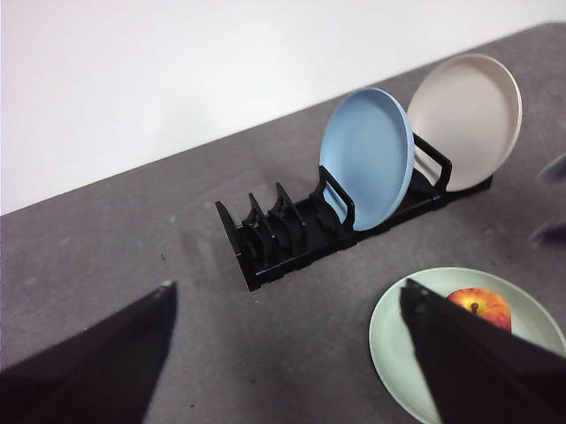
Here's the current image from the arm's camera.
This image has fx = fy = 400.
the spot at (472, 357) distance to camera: 9 centimeters
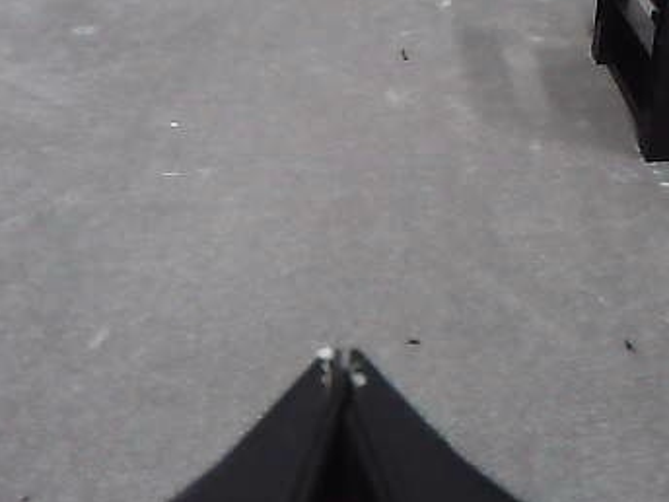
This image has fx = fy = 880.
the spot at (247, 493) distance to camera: 9 centimeters
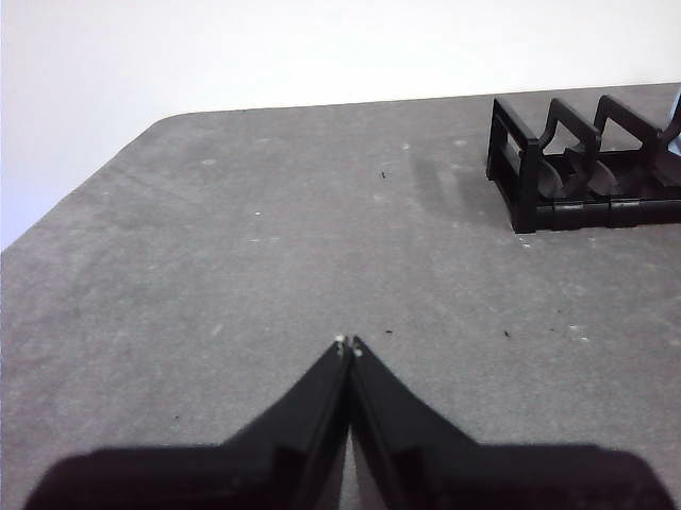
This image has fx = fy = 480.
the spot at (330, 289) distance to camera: 35 centimeters
